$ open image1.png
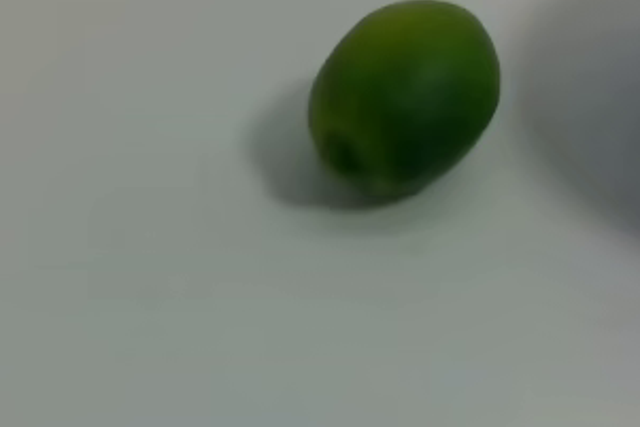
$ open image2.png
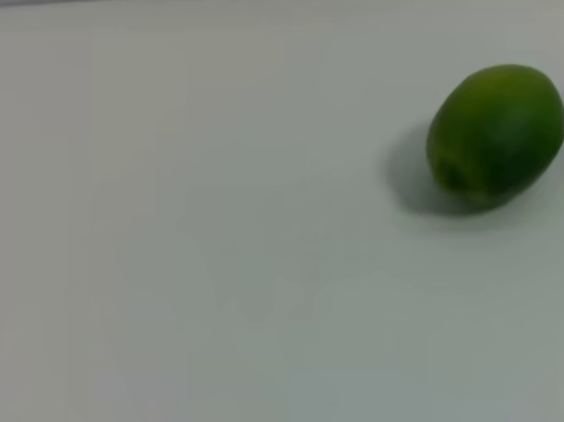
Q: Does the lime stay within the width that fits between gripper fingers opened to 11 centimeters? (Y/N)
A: Y
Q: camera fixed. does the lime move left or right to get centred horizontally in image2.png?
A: Left
